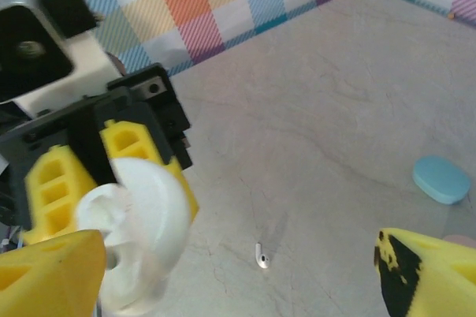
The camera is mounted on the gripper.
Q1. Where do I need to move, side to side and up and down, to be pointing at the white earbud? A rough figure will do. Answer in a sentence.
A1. In its own frame, the gripper should go toward the white earbud by 30 millimeters to the right and 222 millimeters down.

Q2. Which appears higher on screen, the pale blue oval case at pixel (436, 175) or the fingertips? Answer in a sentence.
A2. The pale blue oval case at pixel (436, 175) is higher in the shot.

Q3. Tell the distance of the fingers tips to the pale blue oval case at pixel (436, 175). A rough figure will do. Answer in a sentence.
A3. The distance from the fingertips to the pale blue oval case is 346 millimeters.

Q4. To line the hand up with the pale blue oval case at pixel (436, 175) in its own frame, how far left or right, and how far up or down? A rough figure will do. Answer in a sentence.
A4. The in-plane displacement from the gripper axis to the pale blue oval case at pixel (436, 175) amounts to 229 millimeters to the right and 130 millimeters down.

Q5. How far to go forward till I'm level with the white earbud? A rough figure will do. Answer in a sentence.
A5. The along-axis distance from the fingertips to the white earbud works out to 189 millimeters.

